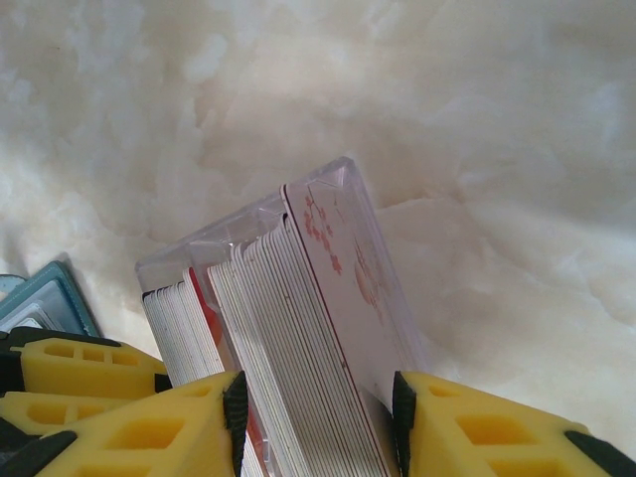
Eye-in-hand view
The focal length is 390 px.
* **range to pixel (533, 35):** 129 millimetres
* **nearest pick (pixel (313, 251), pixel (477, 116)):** Pixel (313, 251)
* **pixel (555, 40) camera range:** 127 millimetres
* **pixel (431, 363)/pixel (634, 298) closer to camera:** Pixel (634, 298)
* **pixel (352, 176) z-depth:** 157 millimetres
